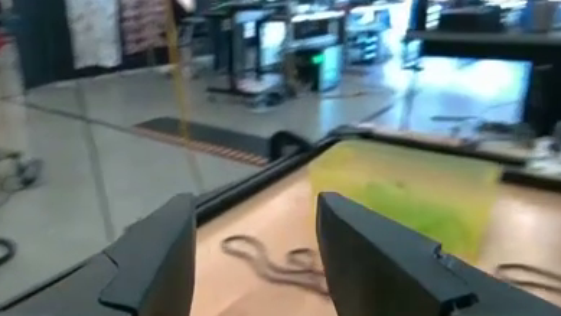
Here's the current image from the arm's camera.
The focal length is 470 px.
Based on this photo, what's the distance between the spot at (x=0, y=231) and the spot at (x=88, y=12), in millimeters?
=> ~3487 millimeters
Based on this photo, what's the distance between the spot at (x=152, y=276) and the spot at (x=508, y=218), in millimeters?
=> ~592 millimeters
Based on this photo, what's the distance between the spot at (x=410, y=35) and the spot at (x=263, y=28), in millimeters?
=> ~3565 millimeters
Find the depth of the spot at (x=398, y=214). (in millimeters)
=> ~505 millimeters
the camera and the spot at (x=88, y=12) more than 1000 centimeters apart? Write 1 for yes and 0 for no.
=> 0
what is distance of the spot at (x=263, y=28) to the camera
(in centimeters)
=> ~469.7 centimeters
